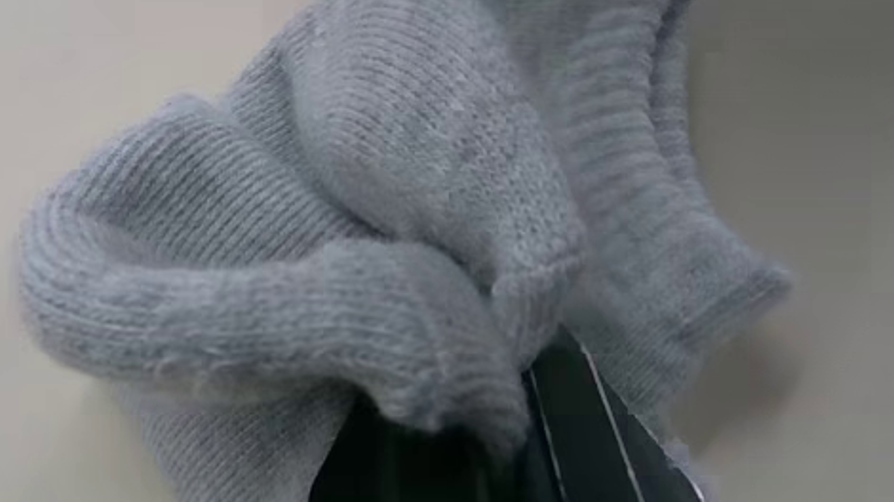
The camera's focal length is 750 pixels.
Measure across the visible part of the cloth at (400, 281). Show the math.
Actual size: about 8.8 cm
Edges: (154, 449), (684, 88)
Apparent size = sqrt((684 - 154)^2 + (449 - 88)^2) = 641 px
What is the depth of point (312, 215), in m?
0.10
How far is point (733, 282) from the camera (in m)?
0.09
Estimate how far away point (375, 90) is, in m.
0.09
